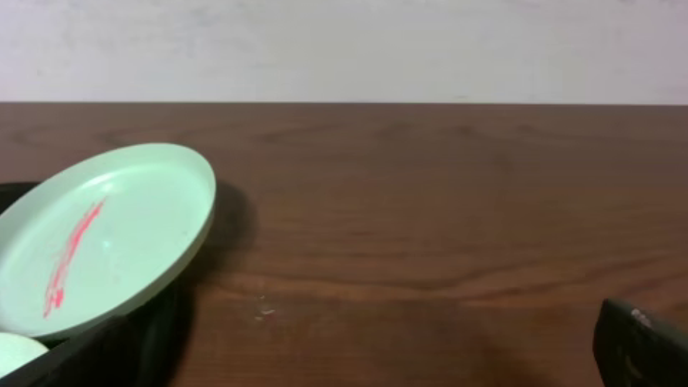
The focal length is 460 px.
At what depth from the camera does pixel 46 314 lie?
0.305m

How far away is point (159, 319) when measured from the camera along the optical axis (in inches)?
11.87

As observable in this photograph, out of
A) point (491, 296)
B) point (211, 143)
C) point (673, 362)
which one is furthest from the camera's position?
point (211, 143)

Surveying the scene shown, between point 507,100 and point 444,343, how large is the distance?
0.402 m

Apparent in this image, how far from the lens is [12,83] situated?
630mm

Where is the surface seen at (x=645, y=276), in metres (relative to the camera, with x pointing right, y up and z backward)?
(0.222, -0.061, -0.335)

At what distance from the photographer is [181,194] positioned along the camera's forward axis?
1.228 feet

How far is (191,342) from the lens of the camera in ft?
0.978

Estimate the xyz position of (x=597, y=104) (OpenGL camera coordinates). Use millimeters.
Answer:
(331, 115, -590)

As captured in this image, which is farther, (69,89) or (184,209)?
(69,89)

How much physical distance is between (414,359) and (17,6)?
62.9 cm

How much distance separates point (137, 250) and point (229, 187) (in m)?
0.128

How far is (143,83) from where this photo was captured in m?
0.617

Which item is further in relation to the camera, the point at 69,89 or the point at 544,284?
the point at 69,89

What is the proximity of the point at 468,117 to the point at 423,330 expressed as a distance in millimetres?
338

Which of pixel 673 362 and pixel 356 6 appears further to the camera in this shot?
pixel 356 6

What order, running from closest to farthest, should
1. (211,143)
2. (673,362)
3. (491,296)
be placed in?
(673,362) → (491,296) → (211,143)

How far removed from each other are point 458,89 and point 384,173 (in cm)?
20.6

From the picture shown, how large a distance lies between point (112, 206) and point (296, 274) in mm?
163

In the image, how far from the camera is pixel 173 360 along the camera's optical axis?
28.8 cm

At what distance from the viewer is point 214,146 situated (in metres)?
0.520

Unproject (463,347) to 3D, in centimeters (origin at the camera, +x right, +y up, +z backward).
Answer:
(7.4, -9.6, -28.9)

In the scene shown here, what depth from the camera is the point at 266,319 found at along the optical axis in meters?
0.312
